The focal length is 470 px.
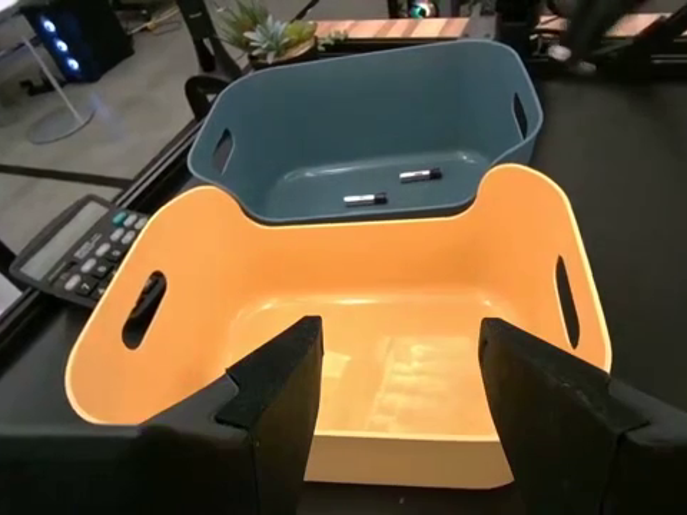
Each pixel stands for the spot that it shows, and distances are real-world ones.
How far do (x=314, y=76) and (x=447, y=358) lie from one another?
0.359m

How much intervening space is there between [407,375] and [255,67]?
57.6 centimetres

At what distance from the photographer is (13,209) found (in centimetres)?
257.7

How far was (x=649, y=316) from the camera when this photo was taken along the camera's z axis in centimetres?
36.5

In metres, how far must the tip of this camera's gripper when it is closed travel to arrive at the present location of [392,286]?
0.309

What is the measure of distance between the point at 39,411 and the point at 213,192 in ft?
0.837

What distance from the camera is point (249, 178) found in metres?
0.548

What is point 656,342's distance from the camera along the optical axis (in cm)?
34.7

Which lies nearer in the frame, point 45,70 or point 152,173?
point 152,173

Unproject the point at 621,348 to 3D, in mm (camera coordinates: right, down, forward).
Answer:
(215, 70, 348)

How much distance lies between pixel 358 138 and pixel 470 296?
0.275 meters

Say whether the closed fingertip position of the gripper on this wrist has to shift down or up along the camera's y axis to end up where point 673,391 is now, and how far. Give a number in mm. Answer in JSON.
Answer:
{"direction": "down", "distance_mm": 75}

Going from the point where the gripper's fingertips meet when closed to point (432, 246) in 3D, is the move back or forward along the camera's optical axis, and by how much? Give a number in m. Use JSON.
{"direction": "forward", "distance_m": 0.276}

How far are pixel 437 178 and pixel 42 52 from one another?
4344 mm

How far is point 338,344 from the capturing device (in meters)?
0.392

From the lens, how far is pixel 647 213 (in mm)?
447

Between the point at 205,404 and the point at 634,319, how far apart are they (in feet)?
1.291

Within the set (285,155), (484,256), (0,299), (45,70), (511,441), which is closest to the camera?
(511,441)

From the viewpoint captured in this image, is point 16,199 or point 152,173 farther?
point 16,199

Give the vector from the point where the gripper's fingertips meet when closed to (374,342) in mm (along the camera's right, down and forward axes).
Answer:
(13, 51, 278)

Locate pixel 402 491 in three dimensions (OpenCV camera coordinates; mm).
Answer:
(40, 156, 305)

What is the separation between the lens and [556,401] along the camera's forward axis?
0.229 ft

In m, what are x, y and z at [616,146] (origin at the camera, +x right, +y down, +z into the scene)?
(0.320, -0.130, 0.532)

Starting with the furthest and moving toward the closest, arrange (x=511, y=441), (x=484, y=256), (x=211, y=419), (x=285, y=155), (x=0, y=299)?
(x=0, y=299) → (x=285, y=155) → (x=484, y=256) → (x=511, y=441) → (x=211, y=419)

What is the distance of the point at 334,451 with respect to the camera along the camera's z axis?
9.69 inches

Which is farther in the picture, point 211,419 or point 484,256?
point 484,256

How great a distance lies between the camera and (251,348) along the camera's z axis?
1.321ft
